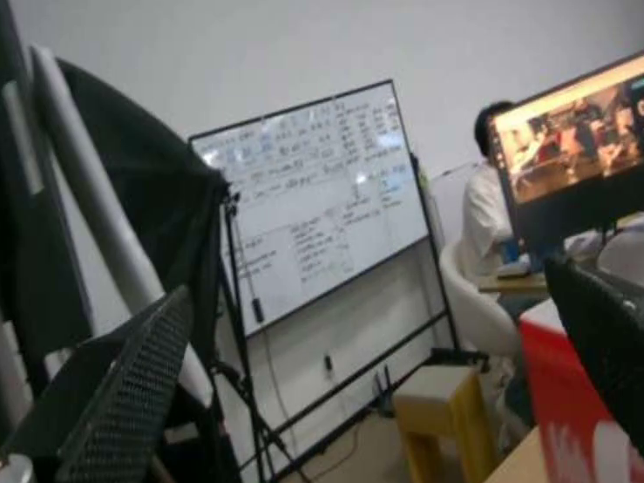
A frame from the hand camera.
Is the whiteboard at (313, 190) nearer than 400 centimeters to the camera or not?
yes
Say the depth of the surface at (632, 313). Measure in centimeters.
8.3 centimeters
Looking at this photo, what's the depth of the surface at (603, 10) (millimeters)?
4465 millimeters
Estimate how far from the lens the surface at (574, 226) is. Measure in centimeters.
138.2 centimeters
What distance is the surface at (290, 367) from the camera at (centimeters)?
272.3 centimeters
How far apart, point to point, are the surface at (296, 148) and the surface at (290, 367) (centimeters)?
103.7 centimeters
